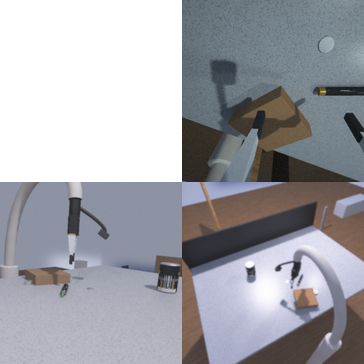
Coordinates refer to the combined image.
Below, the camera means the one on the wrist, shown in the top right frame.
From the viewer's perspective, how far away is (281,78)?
0.210 m

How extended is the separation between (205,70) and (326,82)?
0.782 feet

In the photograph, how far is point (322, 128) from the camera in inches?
11.20

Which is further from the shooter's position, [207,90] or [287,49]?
[207,90]

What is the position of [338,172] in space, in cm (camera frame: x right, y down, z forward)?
(29.1, 35.7, 43.3)

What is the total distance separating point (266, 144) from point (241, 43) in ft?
0.797

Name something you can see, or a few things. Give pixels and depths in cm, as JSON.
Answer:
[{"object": "coin", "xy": [326, 44], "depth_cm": 16.6}, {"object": "box", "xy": [276, 121], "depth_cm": 22.6}, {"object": "marker", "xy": [346, 91], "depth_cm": 19.4}]

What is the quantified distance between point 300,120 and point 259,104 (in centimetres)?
9.5

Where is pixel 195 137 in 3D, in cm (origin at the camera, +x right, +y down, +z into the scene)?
(-127.3, 77.5, 191.9)

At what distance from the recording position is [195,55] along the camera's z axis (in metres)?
0.203

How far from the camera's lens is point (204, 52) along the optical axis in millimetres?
198

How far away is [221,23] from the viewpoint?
0.558 ft

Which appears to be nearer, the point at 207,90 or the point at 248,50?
the point at 248,50

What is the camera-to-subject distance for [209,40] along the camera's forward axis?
18.5 centimetres

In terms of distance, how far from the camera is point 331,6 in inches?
5.54

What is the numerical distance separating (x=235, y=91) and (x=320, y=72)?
18.0 centimetres

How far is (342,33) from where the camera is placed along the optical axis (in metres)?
0.157
